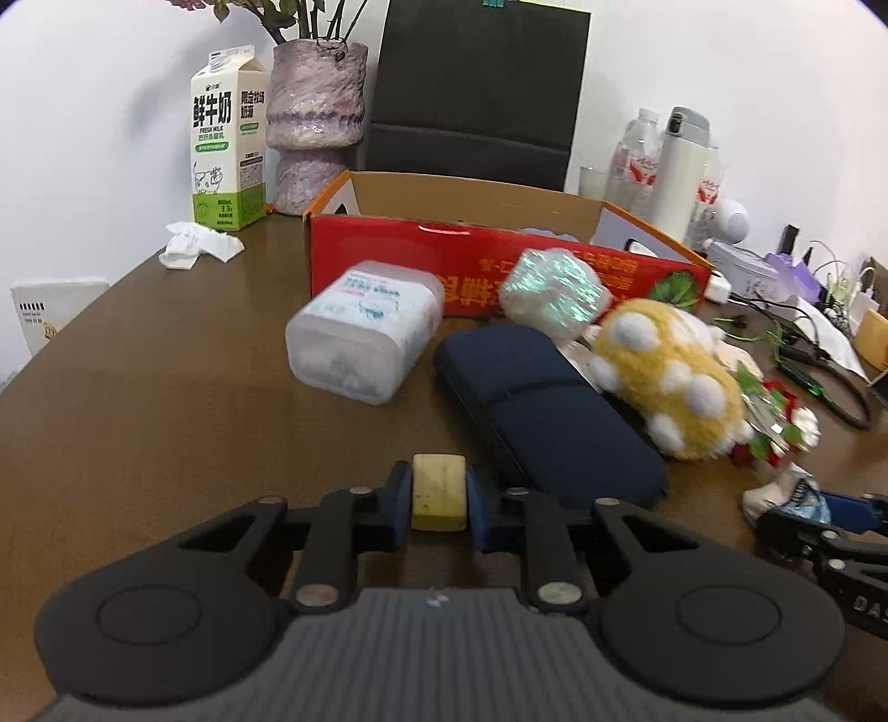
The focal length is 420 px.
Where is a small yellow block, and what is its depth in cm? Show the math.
Position in the image: (439, 475)
Opposite edges: (439, 454), (439, 531)
Apparent span = 531 - 454 = 77 px
Real span: about 2.6 cm
Distance from the camera = focal length * real span / apparent span = 420 * 2.6 / 77 = 14.2 cm
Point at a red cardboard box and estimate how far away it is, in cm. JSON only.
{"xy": [454, 229], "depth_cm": 25.8}
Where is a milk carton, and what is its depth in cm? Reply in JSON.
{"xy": [229, 89], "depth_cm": 33.2}
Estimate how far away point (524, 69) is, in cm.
39.3
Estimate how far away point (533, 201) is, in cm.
46.1
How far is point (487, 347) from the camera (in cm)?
22.0
